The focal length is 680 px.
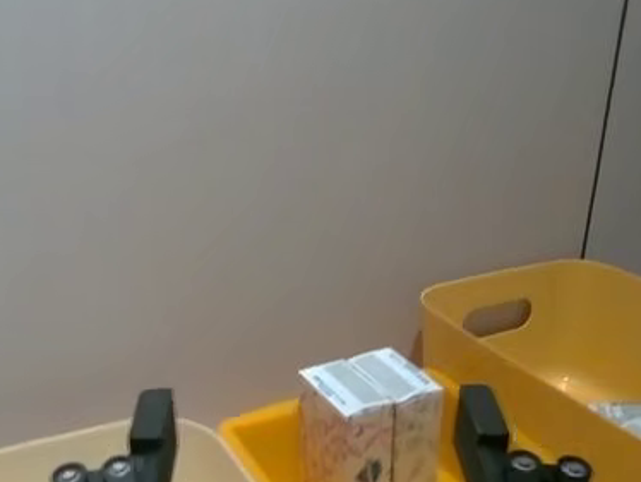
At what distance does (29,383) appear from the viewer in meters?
0.428

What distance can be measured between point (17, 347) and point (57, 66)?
17.6cm

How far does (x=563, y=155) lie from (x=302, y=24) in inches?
10.57

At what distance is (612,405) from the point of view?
0.527 meters

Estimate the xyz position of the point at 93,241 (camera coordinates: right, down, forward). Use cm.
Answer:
(-14.4, 0.0, 42.1)

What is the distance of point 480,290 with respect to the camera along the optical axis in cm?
57.7

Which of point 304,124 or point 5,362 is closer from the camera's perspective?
point 5,362

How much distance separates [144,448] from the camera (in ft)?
0.528

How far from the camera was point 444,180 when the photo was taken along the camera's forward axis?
53.5 cm

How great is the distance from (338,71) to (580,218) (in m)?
0.288

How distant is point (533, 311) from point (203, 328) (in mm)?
310

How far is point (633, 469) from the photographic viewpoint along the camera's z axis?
364 millimetres

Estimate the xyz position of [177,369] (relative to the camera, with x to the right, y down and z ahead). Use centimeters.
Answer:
(-10.3, 9.2, 47.6)

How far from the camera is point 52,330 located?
425 millimetres

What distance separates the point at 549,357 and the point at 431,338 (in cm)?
18.0

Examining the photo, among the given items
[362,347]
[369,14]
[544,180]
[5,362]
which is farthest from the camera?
[544,180]

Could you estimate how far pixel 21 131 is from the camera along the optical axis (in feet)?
1.259

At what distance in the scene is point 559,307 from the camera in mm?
627

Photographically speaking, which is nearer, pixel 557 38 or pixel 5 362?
pixel 5 362

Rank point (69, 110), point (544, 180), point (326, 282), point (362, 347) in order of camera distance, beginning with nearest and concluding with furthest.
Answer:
point (69, 110) < point (326, 282) < point (362, 347) < point (544, 180)

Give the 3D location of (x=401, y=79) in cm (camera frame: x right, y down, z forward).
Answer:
(5.7, -11.4, 48.9)

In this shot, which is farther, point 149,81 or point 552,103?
point 552,103

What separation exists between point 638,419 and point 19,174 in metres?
0.462
